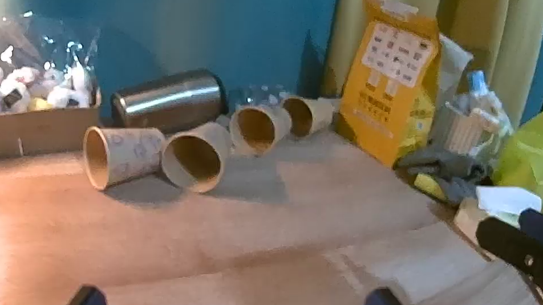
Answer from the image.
Q: In a per-half count of items, which half's total, right or left, does the steel tumbler at x=169, y=102 not add to?
A: right
Q: Cropping slivers off the image's lower edge, which object is lost sooner, the patterned cup at x=121, y=161 or the steel tumbler at x=169, y=102?
A: the patterned cup
Q: Is the left half of the image free of the steel tumbler at x=169, y=102?
A: no
